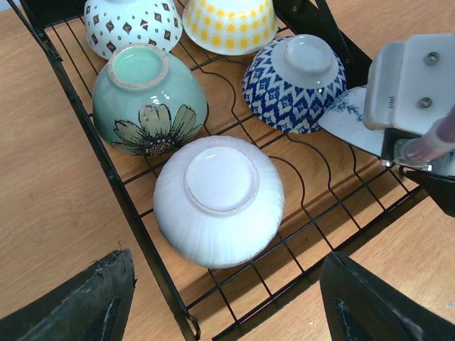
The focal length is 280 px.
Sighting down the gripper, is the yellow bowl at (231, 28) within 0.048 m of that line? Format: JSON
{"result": false}
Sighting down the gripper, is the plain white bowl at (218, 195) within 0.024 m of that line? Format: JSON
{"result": false}
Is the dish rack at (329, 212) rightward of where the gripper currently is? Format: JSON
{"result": true}
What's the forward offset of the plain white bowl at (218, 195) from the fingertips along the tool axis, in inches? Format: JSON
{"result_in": 4.0}
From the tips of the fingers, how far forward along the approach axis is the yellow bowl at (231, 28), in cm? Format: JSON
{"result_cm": 28.1}
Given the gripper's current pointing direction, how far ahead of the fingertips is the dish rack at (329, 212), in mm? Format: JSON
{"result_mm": 172}
